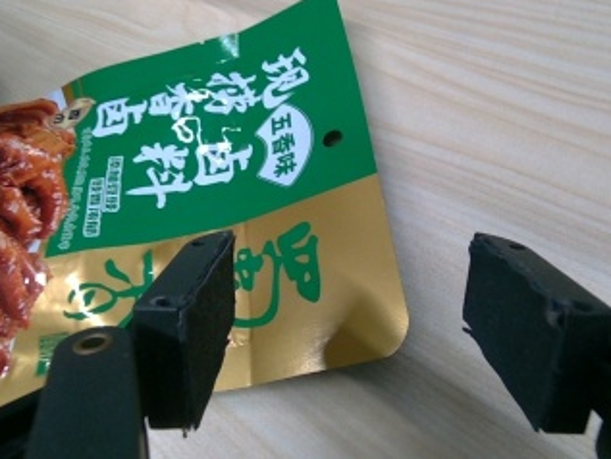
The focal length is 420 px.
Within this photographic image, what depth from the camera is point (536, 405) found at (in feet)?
0.238

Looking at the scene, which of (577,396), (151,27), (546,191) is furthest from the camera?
(151,27)

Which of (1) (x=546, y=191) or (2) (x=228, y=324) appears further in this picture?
(1) (x=546, y=191)

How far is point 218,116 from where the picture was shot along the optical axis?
178mm

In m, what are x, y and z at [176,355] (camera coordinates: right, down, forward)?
(-0.021, 0.021, 0.068)

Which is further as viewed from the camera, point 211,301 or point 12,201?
point 12,201

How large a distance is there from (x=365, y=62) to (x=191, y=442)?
0.165m

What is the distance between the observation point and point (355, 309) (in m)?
0.131

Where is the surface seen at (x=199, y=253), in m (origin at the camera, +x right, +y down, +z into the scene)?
(-0.022, 0.005, 0.087)

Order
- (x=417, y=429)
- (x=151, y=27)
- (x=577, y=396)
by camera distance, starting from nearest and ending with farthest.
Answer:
(x=577, y=396), (x=417, y=429), (x=151, y=27)

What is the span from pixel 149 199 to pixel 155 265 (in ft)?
0.092

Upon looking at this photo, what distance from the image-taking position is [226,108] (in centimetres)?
17.9

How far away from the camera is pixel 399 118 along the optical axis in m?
0.170

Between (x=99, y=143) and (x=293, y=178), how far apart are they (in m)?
0.092

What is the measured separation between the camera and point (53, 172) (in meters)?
0.182

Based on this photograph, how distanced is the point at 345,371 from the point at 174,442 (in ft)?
0.197

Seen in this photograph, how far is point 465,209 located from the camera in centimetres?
14.7

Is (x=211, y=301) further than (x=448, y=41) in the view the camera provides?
No

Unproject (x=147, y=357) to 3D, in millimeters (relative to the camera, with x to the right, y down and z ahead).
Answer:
(-26, 21, 69)

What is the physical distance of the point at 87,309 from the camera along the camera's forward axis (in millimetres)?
151

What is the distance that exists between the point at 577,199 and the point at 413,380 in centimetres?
8.3

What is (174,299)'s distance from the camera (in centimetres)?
7.0

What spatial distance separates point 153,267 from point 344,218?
71 mm
